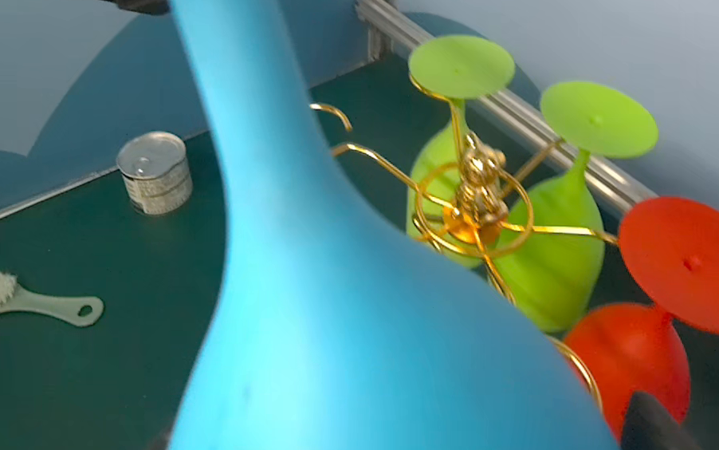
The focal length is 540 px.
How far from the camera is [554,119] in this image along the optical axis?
0.334 meters

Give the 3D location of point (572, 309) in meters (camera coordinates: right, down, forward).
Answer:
(0.166, 0.058, 0.422)

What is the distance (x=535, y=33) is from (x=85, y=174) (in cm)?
65.1

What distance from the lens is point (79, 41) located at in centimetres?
67.4

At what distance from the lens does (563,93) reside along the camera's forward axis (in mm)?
350

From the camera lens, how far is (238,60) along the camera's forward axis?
0.063m

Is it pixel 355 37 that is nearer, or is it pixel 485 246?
pixel 485 246

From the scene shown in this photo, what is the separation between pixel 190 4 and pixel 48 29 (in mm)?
711

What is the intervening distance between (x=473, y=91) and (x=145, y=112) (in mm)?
587

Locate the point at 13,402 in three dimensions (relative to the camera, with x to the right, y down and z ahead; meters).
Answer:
(-0.314, 0.145, 0.558)

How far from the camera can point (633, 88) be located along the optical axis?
0.585 metres

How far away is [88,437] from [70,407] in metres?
0.037

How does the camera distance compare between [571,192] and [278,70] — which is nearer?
[278,70]

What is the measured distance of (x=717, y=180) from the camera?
558 mm

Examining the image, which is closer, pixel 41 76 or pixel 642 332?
pixel 642 332

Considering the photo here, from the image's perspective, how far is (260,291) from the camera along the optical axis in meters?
0.069

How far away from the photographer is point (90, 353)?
58.6 centimetres
